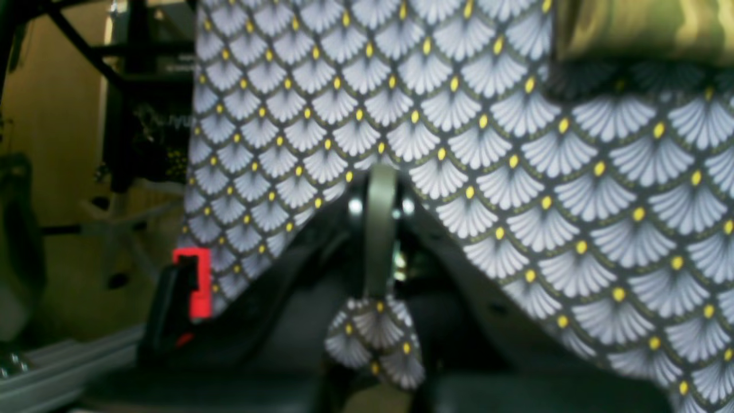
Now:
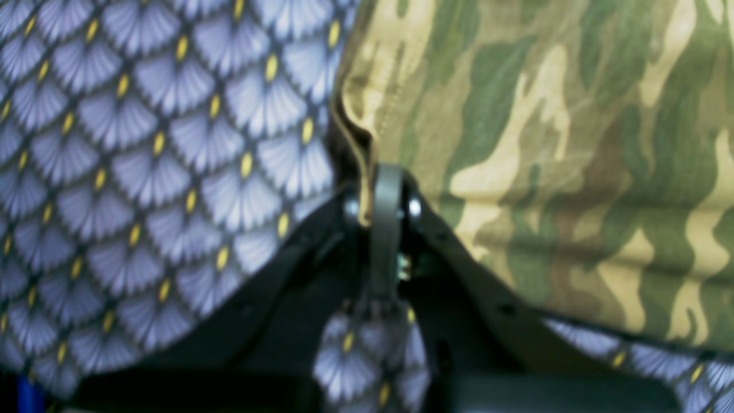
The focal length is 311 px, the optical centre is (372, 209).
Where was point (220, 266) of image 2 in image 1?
hidden
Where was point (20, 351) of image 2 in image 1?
hidden
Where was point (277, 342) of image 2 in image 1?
on the gripper
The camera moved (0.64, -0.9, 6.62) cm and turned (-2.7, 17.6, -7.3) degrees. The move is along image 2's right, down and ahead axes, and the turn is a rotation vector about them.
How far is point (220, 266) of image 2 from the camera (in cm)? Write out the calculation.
Same point in image 1: hidden, so can't triangulate
Depth: about 12.7 cm
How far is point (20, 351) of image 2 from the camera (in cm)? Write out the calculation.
Same point in image 1: hidden, so can't triangulate
Depth: about 13.3 cm
